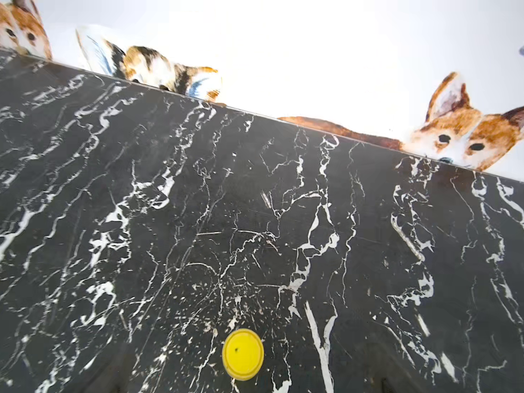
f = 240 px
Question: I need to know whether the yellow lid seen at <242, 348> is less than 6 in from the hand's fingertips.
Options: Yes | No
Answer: Yes

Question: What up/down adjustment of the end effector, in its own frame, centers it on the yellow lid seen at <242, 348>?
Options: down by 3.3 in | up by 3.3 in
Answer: down by 3.3 in

